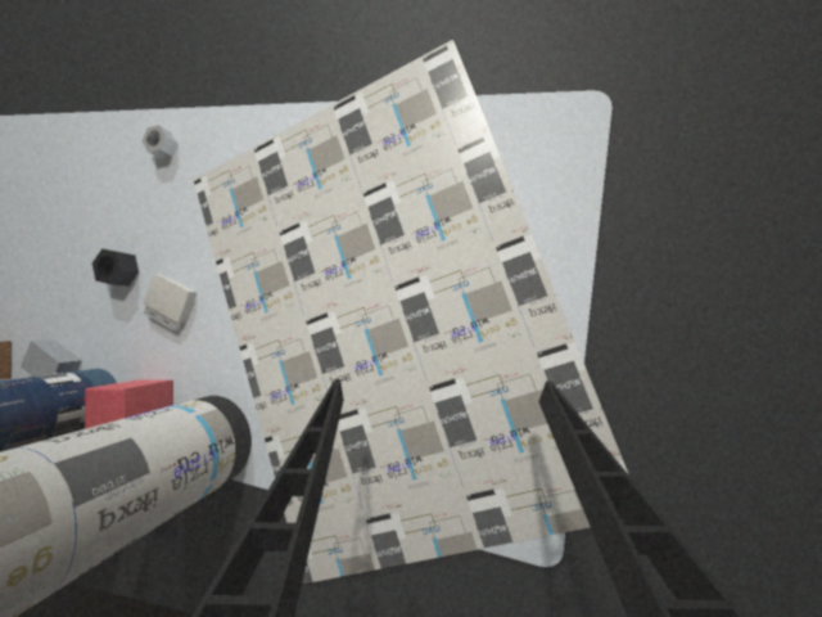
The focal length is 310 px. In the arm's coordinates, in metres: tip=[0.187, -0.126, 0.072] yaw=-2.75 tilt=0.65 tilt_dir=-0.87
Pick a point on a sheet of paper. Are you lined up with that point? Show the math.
Sheet of paper: at (409, 321)
Where the gripper would land if lowered vertically: (451, 374)
Gap right in the picture ≈ -0.027 m
Gap up in the picture ≈ 0.032 m
Picture right, in the arm's axes = (cos(yaw), sin(yaw)) = (cos(-2.75), sin(-2.75)) = (-0.924, -0.382)
Picture up, in the arm's axes = (-sin(yaw), cos(yaw)) = (0.382, -0.924)
Move = gap right × picture right + gap up × picture up = -0.027 × (-0.924, -0.382) + 0.032 × (0.382, -0.924) = (0.037, -0.019) m
New position = tip + move = (0.187, -0.126) + (0.037, -0.019) = (0.224, -0.145) m
Length of the move = √(0.037² + (-0.019)²) = 0.042 m
Lined up (within 0.02 m)? 0.042 ≥ 0.02, so no
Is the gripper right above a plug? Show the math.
Plug: at (168, 301)
Where the gripper would land if lowered vertically: (451, 374)
Gap right in the picture ≈ -0.208 m
Gap up in the picture ≈ 0.045 m
Picture right, in the arm's axes = (cos(yaw), sin(yaw)) = (cos(-2.75), sin(-2.75)) = (-0.924, -0.382)
Picture up, in the arm's axes = (-sin(yaw), cos(yaw)) = (0.382, -0.924)
Move = gap right × picture right + gap up × picture up = -0.208 × (-0.924, -0.382) + 0.045 × (0.382, -0.924) = (0.209, 0.038) m
New position = tip + move = (0.187, -0.126) + (0.209, 0.038) = (0.396, -0.088) m
Length of the move = √(0.209² + 0.038²) = 0.212 m
Lined up (within 0.02 m)? 0.212 ≥ 0.02, so no
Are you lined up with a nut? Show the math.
Nut: at (121, 271)
Where the gripper would land if lowered vertically: (451, 374)
Gap right in the picture ≈ -0.247 m
Gap up in the picture ≈ 0.066 m
Picture right, in the arm's axes = (cos(yaw), sin(yaw)) = (cos(-2.75), sin(-2.75)) = (-0.924, -0.382)
Picture up, in the arm's axes = (-sin(yaw), cos(yaw)) = (0.382, -0.924)
Move = gap right × picture right + gap up × picture up = -0.247 × (-0.924, -0.382) + 0.066 × (0.382, -0.924) = (0.253, 0.033) m
New position = tip + move = (0.187, -0.126) + (0.253, 0.033) = (0.440, -0.093) m
Length of the move = √(0.253² + 0.033²) = 0.255 m
Lined up (within 0.02 m)? 0.255 ≥ 0.02, so no
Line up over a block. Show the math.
Block: at (126, 400)
Where the gripper would land if lowered vertically: (451, 374)
Gap right in the picture ≈ -0.208 m
Gap up in the picture ≈ -0.021 m
Picture right, in the arm's axes = (cos(yaw), sin(yaw)) = (cos(-2.75), sin(-2.75)) = (-0.924, -0.382)
Picture up, in the arm's axes = (-sin(yaw), cos(yaw)) = (0.382, -0.924)
Move = gap right × picture right + gap up × picture up = -0.208 × (-0.924, -0.382) + (-0.021) × (0.382, -0.924) = (0.184, 0.099) m
New position = tip + move = (0.187, -0.126) + (0.184, 0.099) = (0.371, -0.027) m
Length of the move = √(0.184² + 0.099²) = 0.209 m
Lined up before the move (within 0.02 m)? 0.209 ≥ 0.02, so no
